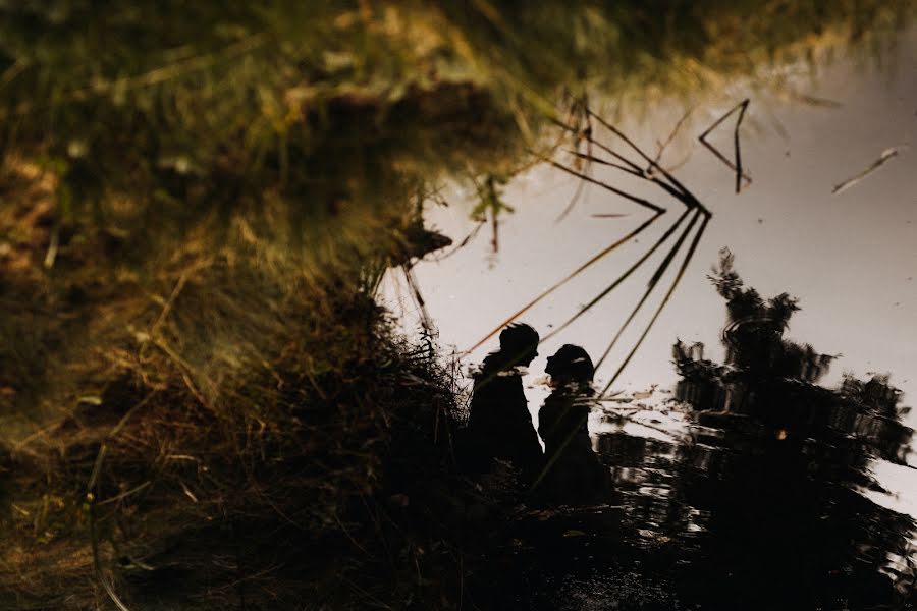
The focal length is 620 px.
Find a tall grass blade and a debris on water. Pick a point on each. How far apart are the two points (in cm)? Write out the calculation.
Tall grass blade: at (567, 279), depth: about 103.0 cm
Debris on water: at (869, 168), depth: about 108.2 cm
Offset across the image: about 57.2 cm
Depth offset = 108.2 - 103.0 = 5.2 cm
Distance = sqrt(offset across the image^2 + depth offset^2) = sqrt(57.2^2 + 5.2^2) = 57.4 cm
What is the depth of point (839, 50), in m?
0.900
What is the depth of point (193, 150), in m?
0.815
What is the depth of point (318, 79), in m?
0.804
